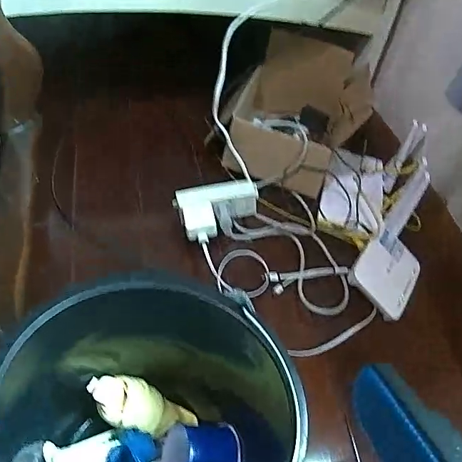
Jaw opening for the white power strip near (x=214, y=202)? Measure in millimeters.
About 80 millimeters

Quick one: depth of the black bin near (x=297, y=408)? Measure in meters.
About 0.299 meters

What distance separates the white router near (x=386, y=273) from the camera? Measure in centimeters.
About 66.1 centimeters

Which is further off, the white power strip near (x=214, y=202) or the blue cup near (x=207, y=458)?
The white power strip

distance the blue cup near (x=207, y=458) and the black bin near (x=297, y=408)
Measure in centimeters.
About 13.4 centimeters

